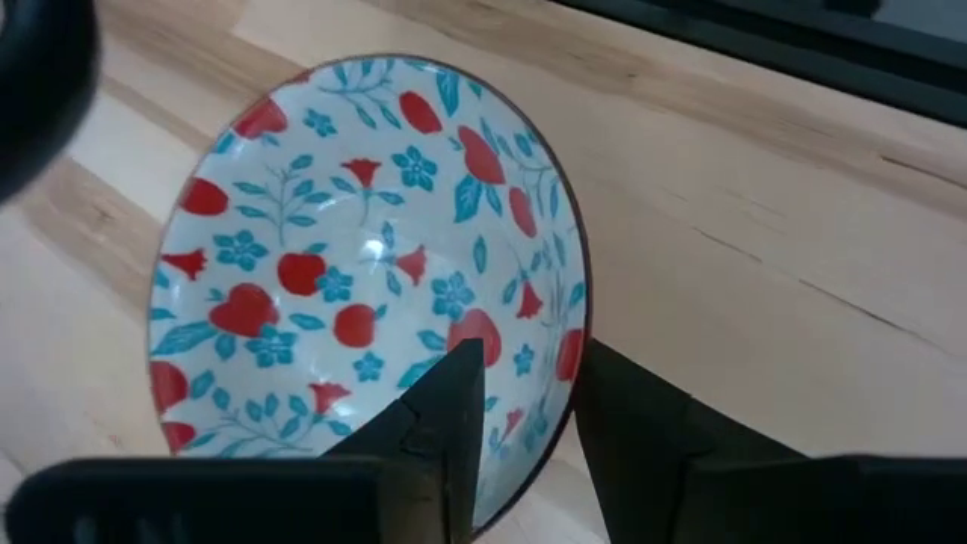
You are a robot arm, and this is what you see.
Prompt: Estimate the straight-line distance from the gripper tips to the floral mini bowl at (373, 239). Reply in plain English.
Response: Around 7.5cm to the floral mini bowl.

